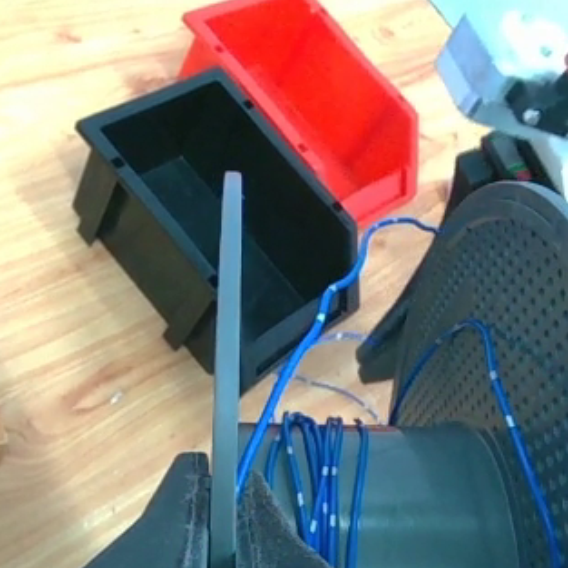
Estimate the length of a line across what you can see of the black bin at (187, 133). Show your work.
Real span ≈ 17.6 cm
Edge pixels: (112, 110), (304, 330)
Apparent span = √((304 - 112)² + (330 - 110)²) = 292 px
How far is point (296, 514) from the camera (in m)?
0.157
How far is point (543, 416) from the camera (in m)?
0.146
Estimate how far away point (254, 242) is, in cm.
56.0
